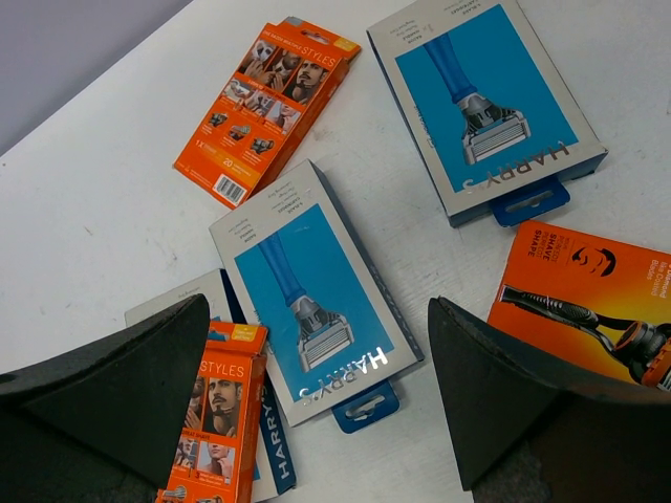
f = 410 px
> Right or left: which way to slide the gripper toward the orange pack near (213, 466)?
left
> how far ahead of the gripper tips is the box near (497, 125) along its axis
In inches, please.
7.4
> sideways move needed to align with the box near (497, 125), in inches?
right 4.9
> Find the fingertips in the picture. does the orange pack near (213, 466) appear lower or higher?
lower
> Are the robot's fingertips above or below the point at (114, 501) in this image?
above
